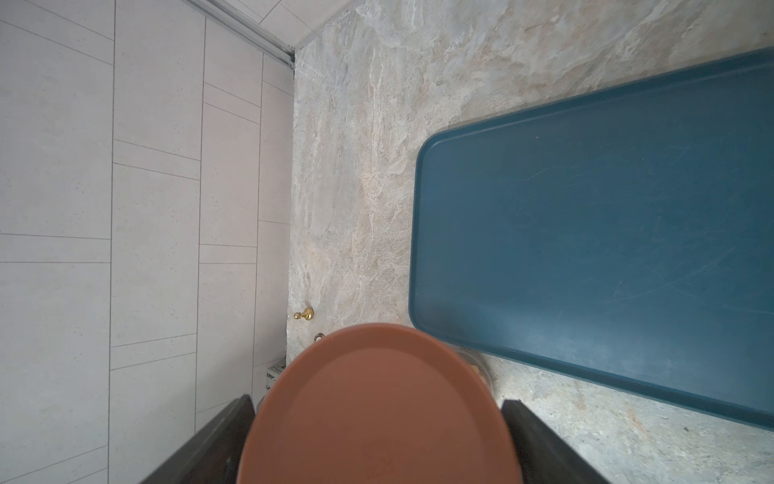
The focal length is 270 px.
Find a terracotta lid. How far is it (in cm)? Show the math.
Location: (377, 409)
Edge pixels: (262, 403), (495, 403)
Apparent size = 495 - 262 = 233 px
Real size ~ 6.8 cm
Distance = focal length * real size / apparent size = 270 * 6.8 / 233 = 7.9 cm
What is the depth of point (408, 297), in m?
0.429
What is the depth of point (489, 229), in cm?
34.4
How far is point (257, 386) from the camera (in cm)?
67.2
